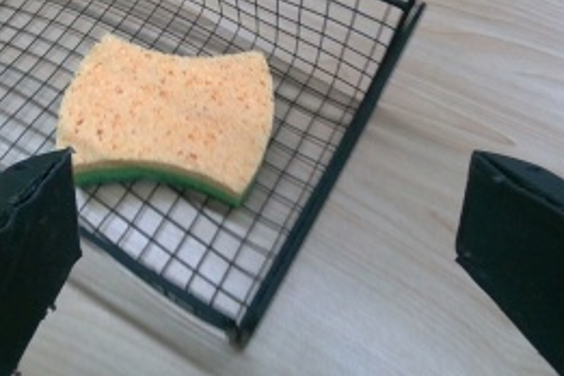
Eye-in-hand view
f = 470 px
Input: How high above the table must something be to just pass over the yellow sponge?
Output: 31 mm
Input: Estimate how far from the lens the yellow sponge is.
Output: 220 mm
